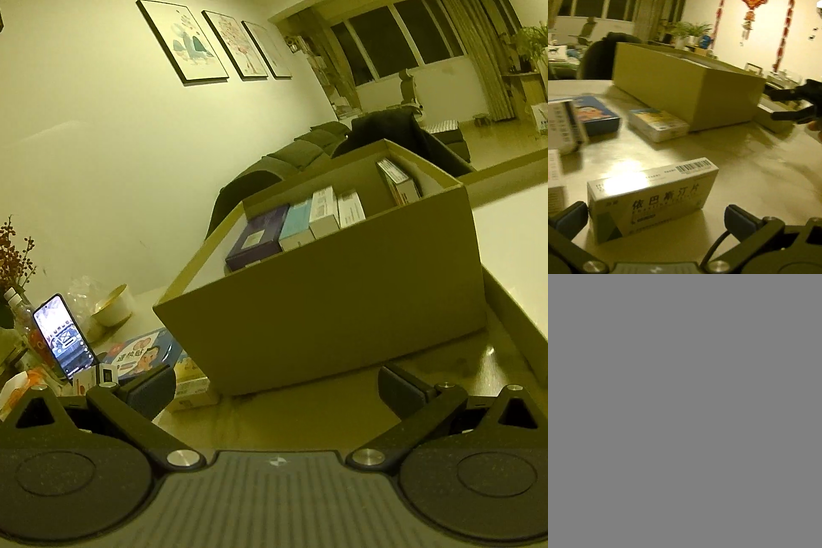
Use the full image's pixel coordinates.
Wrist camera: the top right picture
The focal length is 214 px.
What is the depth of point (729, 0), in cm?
249.4
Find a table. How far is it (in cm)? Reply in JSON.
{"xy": [755, 166], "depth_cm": 30.1}
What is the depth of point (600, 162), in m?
0.242
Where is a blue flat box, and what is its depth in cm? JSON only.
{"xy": [600, 117], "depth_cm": 28.7}
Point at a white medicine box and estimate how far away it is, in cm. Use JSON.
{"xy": [651, 197], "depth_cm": 15.1}
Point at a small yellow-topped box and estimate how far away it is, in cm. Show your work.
Position in the image: (657, 123)
Edge pixels: (628, 111), (679, 137)
Apparent span = √((679 − 628)² + (137 − 111)²) = 57 px
True span ≈ 9.0 cm
Distance from the camera = focal length × true span / apparent span = 214 × 9.0 / 57 = 33.8 cm
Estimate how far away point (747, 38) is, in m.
2.392
